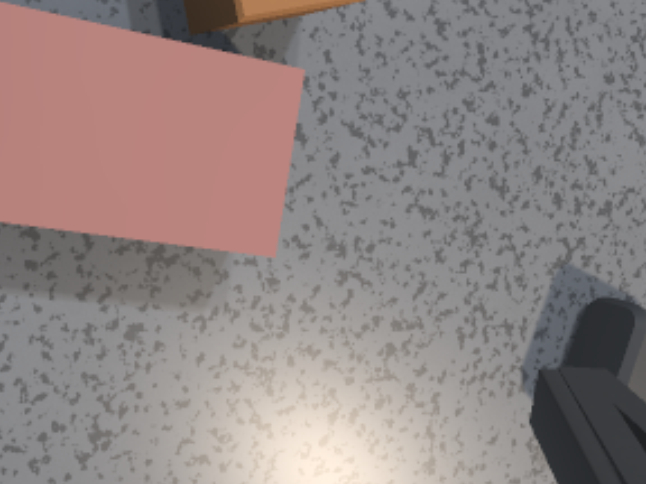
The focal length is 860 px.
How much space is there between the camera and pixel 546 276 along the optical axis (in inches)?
10.62

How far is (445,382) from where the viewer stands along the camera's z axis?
0.840 ft

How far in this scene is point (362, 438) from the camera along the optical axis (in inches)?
9.64

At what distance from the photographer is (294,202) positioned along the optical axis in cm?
22.6

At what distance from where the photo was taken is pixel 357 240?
0.776ft

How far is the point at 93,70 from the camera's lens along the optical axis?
0.561 feet

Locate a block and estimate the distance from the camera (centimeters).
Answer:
(97, 128), 17.3 centimeters

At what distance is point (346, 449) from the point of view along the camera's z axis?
243mm

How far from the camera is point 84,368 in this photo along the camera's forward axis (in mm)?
204
